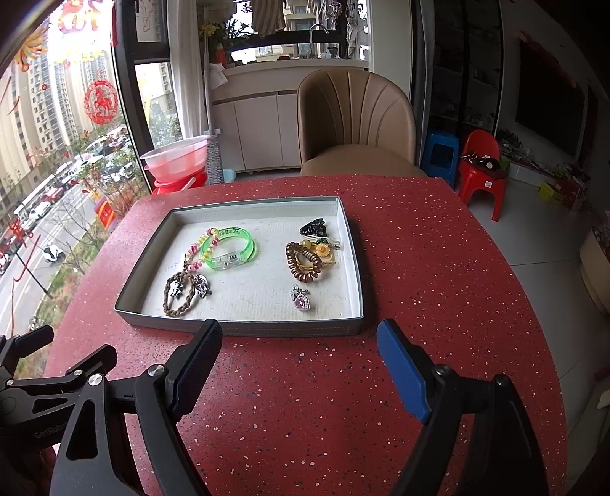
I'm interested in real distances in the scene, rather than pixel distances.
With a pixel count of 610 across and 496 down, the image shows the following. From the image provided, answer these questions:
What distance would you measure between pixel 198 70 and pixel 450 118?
1913 millimetres

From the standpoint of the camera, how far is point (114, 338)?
0.239 m

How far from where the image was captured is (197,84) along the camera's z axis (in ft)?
3.686

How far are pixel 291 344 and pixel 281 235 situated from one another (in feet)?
0.565

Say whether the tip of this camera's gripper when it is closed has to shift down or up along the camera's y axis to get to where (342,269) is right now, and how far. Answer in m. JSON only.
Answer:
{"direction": "up", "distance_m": 0.026}

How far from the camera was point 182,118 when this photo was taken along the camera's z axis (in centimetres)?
125.5

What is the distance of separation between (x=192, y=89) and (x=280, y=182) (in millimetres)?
1331

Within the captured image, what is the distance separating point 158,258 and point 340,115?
3.374 feet

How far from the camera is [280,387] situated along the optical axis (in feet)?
0.672

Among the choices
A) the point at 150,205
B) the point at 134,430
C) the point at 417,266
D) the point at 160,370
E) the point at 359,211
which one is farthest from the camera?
the point at 150,205

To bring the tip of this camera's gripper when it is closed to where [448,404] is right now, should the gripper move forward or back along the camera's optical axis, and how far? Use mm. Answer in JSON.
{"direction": "back", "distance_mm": 75}

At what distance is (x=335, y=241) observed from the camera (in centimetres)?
33.3

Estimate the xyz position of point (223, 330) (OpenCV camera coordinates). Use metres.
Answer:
(-0.079, 0.074, 0.240)

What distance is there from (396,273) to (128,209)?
4.229 ft

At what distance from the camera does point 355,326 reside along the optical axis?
22.7cm

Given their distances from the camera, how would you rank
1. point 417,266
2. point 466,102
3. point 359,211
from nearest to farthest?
1. point 417,266
2. point 359,211
3. point 466,102

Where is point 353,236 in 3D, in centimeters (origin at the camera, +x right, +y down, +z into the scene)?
(8.4, -3.7, 34.7)

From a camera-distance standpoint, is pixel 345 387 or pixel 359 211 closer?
pixel 345 387

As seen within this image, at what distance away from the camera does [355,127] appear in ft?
3.266

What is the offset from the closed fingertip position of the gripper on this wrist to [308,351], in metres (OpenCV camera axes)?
(0.010, 0.055, 0.101)

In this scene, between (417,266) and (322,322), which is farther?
(417,266)

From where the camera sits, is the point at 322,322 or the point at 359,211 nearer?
the point at 322,322

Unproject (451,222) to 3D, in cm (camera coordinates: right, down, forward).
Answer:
(28.7, -7.2, 36.6)

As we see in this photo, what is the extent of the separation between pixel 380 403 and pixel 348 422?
0.036 metres

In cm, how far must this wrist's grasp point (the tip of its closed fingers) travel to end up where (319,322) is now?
9.7

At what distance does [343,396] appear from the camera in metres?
0.194

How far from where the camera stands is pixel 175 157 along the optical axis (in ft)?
2.989
